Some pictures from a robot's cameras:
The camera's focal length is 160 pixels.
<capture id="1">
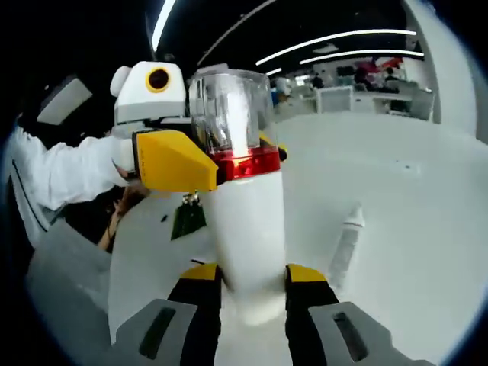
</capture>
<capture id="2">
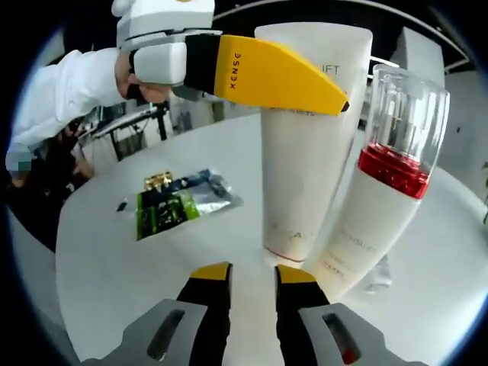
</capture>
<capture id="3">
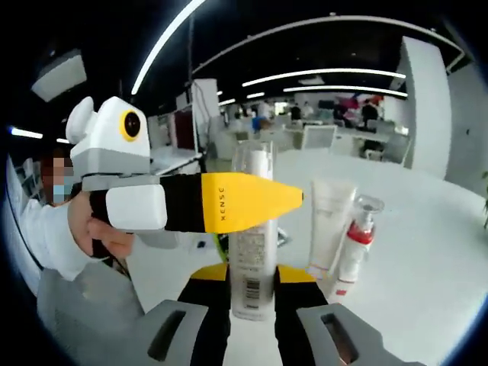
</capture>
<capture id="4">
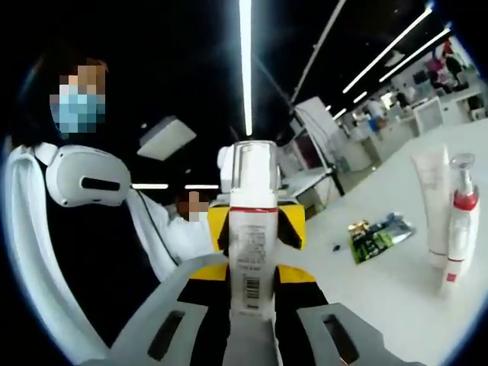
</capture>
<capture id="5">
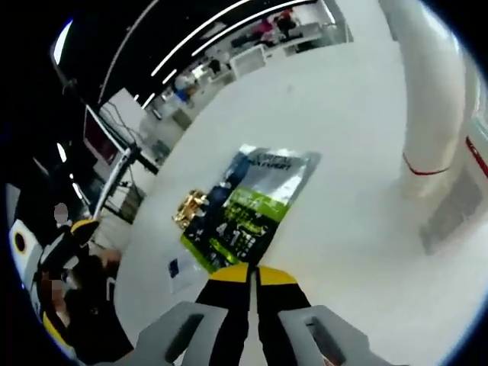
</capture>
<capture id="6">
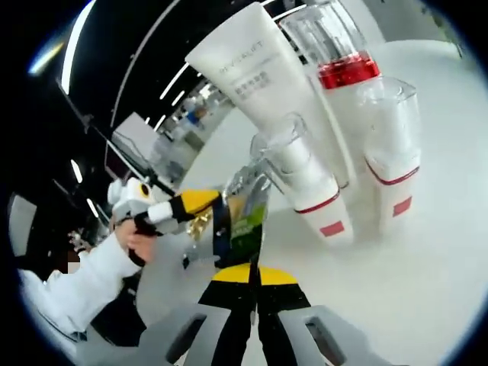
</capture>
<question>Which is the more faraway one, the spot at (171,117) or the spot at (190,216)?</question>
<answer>the spot at (171,117)</answer>
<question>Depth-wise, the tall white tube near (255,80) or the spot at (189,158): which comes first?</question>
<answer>the tall white tube near (255,80)</answer>
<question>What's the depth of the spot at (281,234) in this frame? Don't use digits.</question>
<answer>seven inches</answer>
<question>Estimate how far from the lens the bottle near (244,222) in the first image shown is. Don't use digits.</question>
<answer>three inches</answer>
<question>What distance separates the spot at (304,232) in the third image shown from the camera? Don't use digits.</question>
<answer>fourteen inches</answer>
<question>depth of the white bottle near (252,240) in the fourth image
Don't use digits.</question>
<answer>four inches</answer>
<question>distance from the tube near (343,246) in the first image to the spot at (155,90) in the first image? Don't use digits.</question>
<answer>nine inches</answer>
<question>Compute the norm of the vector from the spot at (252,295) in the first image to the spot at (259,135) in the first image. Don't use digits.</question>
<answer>four inches</answer>
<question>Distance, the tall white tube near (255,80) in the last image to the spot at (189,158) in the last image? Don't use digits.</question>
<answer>one hundred thirty-nine inches</answer>
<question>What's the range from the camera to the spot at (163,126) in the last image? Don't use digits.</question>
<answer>one hundred forty-five inches</answer>
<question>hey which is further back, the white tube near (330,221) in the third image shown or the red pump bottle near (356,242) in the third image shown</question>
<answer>the white tube</answer>
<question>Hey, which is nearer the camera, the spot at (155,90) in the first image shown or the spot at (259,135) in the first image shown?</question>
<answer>the spot at (259,135) in the first image shown</answer>
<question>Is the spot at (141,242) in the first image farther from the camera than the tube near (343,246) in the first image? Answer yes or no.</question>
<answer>yes</answer>
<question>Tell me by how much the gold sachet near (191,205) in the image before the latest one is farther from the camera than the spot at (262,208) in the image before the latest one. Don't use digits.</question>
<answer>three inches</answer>
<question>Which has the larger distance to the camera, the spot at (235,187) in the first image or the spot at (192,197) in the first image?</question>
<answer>the spot at (192,197) in the first image</answer>
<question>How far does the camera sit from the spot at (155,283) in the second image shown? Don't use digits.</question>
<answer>five inches</answer>
